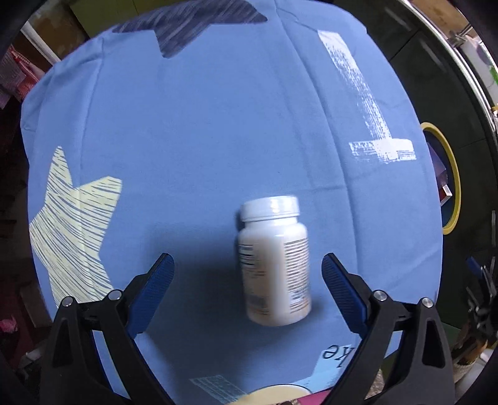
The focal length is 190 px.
(1) Is the white pill bottle or the blue tablecloth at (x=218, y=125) the nearer one?
1: the blue tablecloth 2: the white pill bottle
Solution: 2
(2) Set the gripper width for the white pill bottle: how wide is it?
1: 407 mm 2: 92 mm 3: 194 mm 4: 44 mm
Solution: 4
(3) How far is the white pill bottle at (x=274, y=262) from the blue tablecloth?
1: 122 mm 2: 60 mm 3: 30 mm
Solution: 1
